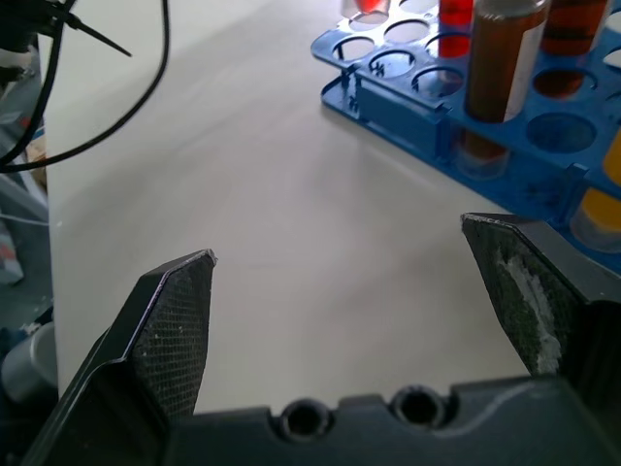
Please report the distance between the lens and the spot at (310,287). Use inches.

8.2

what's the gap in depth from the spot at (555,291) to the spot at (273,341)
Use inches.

5.0

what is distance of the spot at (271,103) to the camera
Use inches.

12.3

